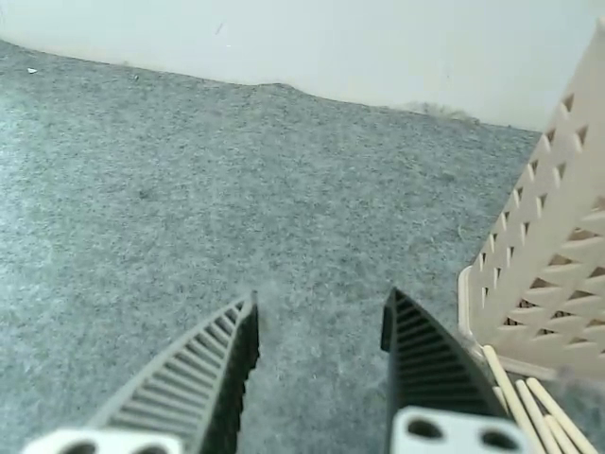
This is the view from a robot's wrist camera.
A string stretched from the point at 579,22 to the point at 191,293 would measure 35cm.
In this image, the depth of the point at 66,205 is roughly 27cm.
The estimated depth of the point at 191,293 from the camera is 24cm.
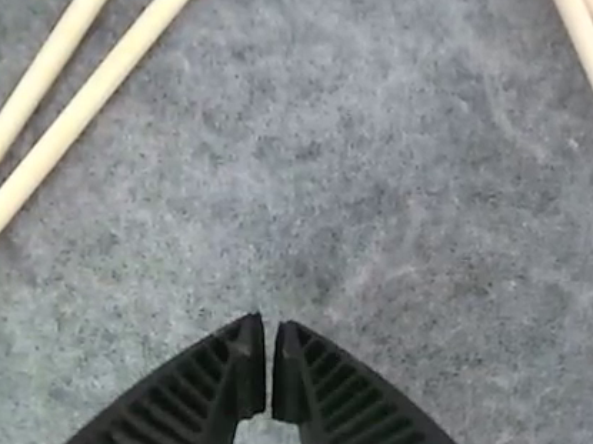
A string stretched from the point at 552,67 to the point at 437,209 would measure 4cm.
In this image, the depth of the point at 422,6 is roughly 15cm.
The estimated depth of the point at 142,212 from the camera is 15cm.
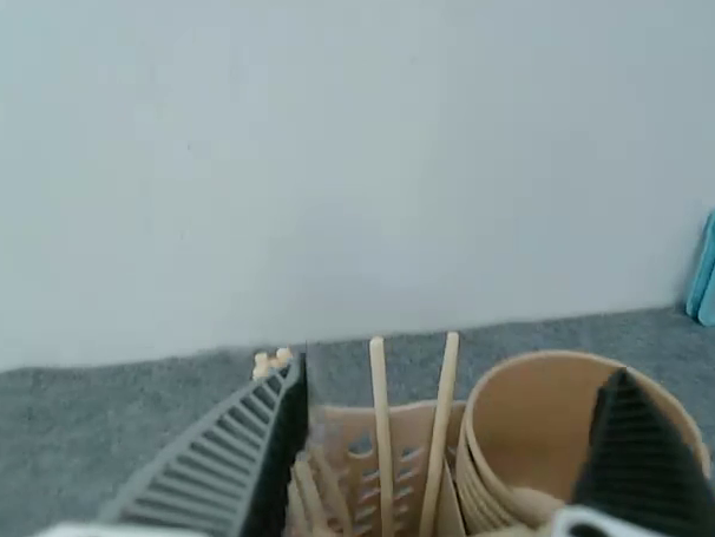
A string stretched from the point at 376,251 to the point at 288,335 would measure 11cm.
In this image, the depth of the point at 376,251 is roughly 42cm.
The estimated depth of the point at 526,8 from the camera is 32cm.
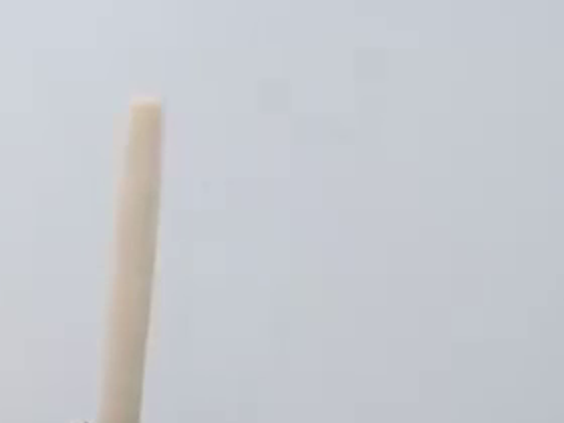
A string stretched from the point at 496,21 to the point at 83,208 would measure 19cm.
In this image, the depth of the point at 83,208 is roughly 41cm.
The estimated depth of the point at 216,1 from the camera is 38cm.
